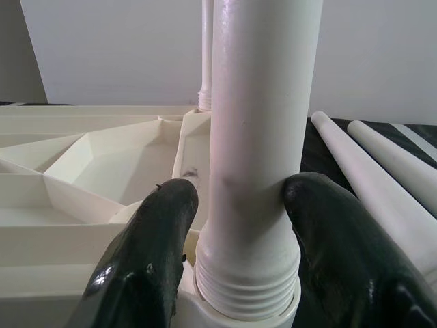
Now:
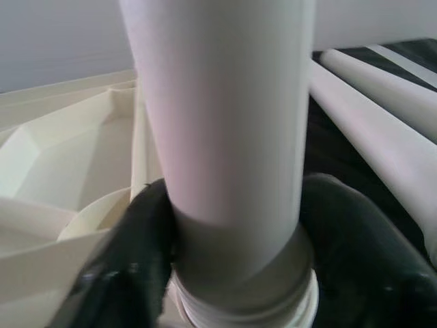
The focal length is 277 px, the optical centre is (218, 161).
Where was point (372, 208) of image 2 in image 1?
on the gripper
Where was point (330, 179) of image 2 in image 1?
on the gripper
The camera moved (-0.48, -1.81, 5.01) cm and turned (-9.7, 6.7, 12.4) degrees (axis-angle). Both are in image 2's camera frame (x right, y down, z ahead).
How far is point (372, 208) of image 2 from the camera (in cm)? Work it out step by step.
In image 1: it moves with the camera, so can't triangulate
Estimated depth: about 6.5 cm
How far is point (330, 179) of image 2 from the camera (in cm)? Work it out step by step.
In image 1: it moves with the camera, so can't triangulate
Estimated depth: about 7.4 cm
